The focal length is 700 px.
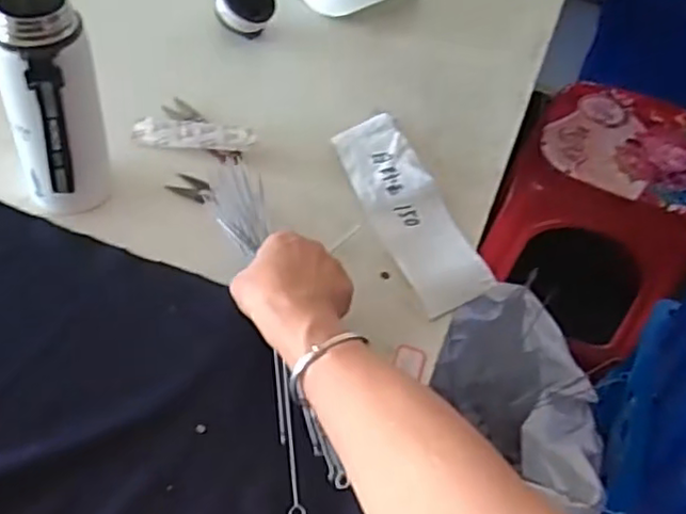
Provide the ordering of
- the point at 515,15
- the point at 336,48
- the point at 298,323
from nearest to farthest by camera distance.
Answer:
1. the point at 298,323
2. the point at 336,48
3. the point at 515,15

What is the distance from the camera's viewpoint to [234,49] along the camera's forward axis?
81.6 centimetres

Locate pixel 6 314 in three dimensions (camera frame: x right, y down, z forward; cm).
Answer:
(-27.3, 4.6, 54.3)

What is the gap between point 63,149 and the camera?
0.552m

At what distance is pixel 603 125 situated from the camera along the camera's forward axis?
1206 millimetres

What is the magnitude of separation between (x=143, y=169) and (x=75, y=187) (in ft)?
0.281

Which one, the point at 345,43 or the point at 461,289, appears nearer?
the point at 461,289

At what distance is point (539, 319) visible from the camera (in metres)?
0.903

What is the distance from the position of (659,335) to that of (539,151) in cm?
36.3

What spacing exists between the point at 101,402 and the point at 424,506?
0.281m

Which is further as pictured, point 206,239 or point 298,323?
point 206,239

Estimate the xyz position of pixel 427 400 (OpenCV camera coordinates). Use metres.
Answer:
(0.041, 0.073, 0.362)

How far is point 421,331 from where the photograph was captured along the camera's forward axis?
0.588 m

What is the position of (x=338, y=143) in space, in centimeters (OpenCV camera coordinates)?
(-0.7, -11.8, 71.9)

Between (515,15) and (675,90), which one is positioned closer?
(515,15)

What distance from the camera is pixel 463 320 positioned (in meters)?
0.866

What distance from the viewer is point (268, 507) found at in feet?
1.529

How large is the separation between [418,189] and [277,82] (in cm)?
22.3

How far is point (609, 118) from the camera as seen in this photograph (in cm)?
121.9

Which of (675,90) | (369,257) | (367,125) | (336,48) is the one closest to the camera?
(369,257)

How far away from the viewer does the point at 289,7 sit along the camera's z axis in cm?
88.0

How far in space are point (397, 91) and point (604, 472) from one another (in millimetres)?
485

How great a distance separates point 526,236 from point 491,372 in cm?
33.9
